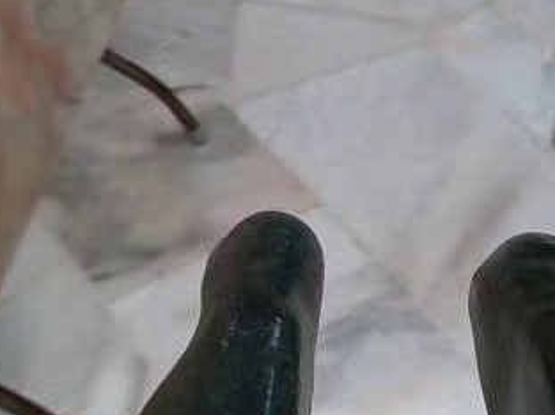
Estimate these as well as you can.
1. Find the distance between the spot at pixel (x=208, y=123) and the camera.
104.5 cm.
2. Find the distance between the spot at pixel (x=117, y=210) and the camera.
97.5 cm.
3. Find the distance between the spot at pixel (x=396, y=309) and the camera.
86.3 cm.
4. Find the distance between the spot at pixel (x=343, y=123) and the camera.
102.6 cm.
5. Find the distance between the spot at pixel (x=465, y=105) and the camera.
102.5 cm.
